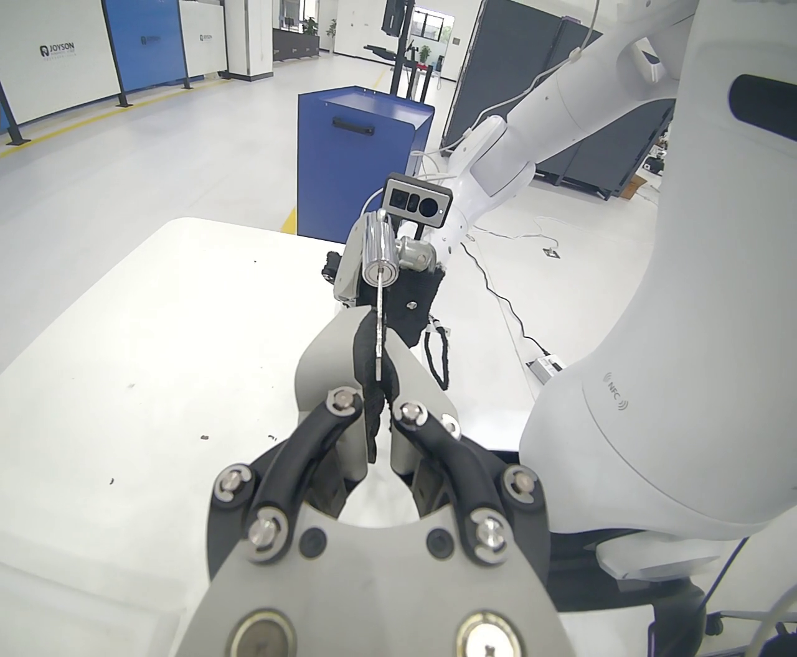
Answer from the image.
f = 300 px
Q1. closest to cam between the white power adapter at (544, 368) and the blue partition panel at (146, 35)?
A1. white power adapter

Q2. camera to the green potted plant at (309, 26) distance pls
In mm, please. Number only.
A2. 5328

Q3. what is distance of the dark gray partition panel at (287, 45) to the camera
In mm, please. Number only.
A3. 5377

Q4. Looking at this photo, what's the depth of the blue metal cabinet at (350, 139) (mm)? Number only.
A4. 995

